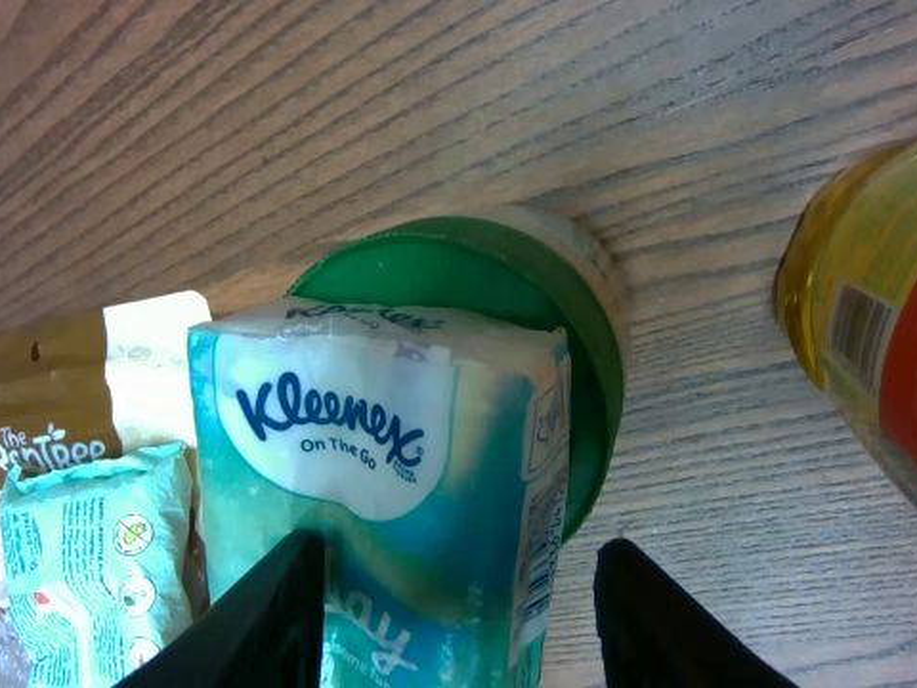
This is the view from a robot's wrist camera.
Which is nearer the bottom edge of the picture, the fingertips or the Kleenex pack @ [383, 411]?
The fingertips
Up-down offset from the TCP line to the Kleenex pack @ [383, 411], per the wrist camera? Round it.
3 cm up
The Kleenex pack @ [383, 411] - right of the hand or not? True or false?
False
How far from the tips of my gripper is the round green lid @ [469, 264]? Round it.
Approximately 5 cm
